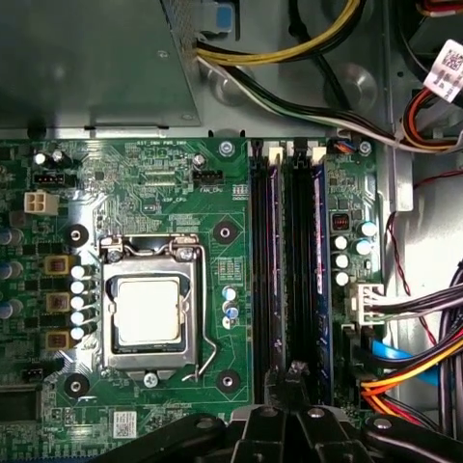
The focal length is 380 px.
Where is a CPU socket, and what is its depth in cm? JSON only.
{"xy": [153, 304], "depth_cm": 18.8}
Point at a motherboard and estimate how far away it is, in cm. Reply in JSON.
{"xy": [139, 277], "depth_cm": 18.8}
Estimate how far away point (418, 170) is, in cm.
21.8
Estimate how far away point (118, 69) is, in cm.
14.2
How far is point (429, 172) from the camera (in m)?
0.219
